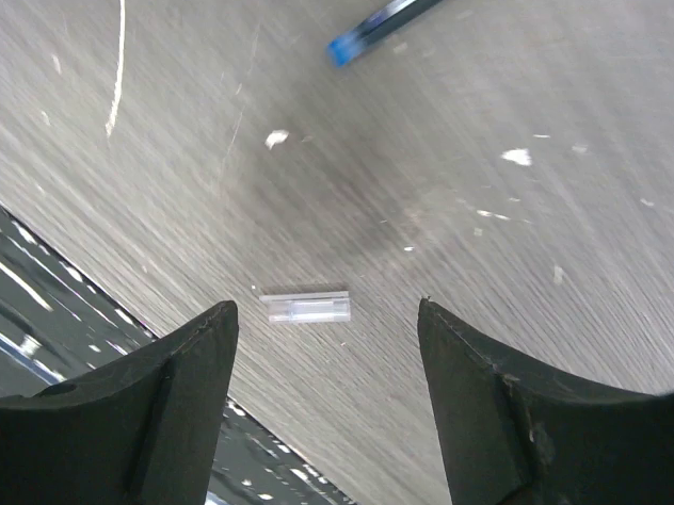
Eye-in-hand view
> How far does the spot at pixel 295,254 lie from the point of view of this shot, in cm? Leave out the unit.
20.0
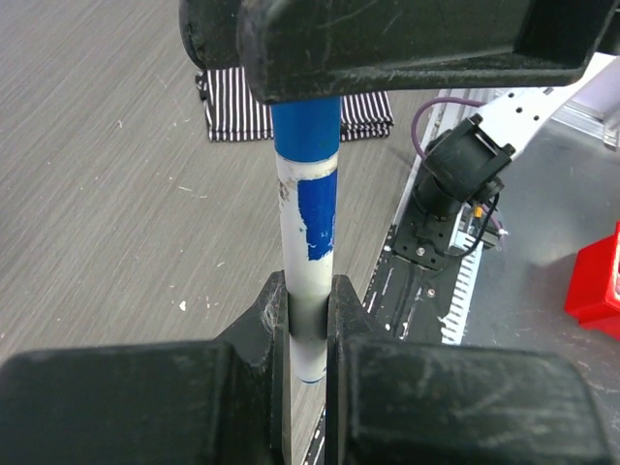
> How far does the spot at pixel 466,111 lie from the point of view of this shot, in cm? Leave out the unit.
60.5
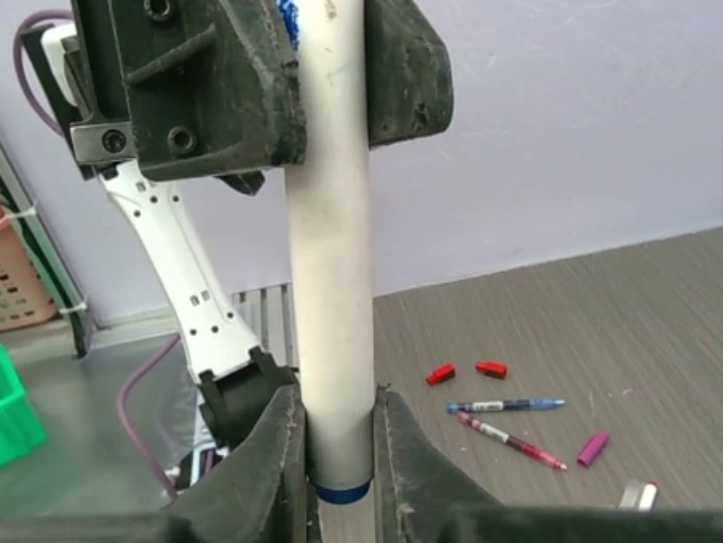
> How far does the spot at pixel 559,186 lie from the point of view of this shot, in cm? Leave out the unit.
85.5
